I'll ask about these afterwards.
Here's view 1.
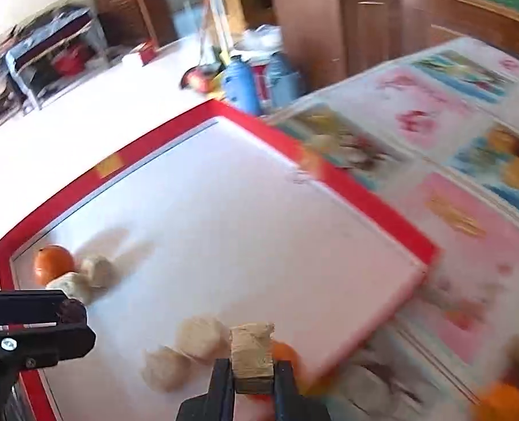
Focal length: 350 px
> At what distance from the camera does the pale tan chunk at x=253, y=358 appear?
around 4.5 in
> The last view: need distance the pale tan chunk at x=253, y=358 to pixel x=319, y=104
around 12.1 in
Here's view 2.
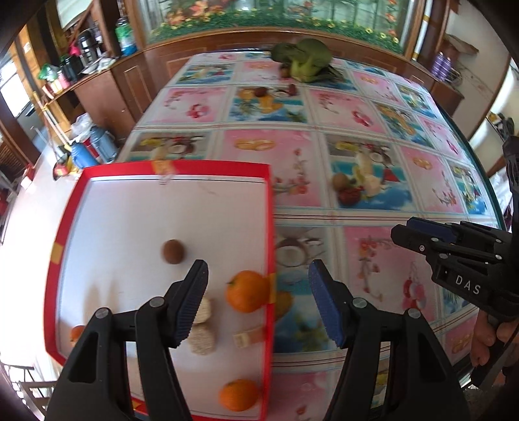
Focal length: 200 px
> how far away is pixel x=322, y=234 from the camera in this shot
around 7.7 in
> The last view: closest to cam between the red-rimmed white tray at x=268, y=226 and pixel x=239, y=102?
the red-rimmed white tray at x=268, y=226
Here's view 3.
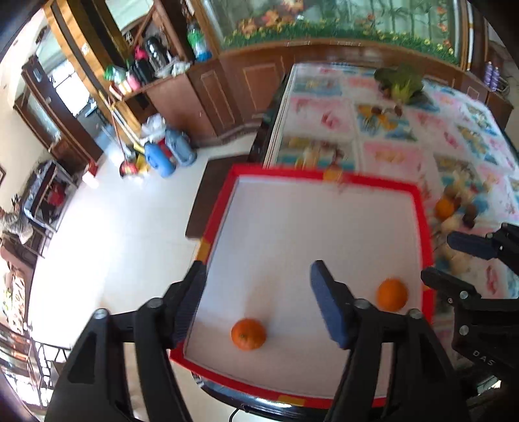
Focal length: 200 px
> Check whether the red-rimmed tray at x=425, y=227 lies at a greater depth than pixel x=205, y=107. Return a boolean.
false
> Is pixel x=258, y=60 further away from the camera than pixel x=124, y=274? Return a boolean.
false
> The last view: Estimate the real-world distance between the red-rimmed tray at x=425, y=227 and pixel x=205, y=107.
around 57.4 in
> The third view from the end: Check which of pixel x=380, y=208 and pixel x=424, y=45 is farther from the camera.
pixel x=424, y=45
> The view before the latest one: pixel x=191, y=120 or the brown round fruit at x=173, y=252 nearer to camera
the brown round fruit at x=173, y=252
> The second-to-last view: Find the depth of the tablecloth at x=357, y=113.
around 11.7 in
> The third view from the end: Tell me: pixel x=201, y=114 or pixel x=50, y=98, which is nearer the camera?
pixel x=201, y=114
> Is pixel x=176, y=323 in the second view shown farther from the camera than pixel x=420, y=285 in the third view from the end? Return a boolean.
false
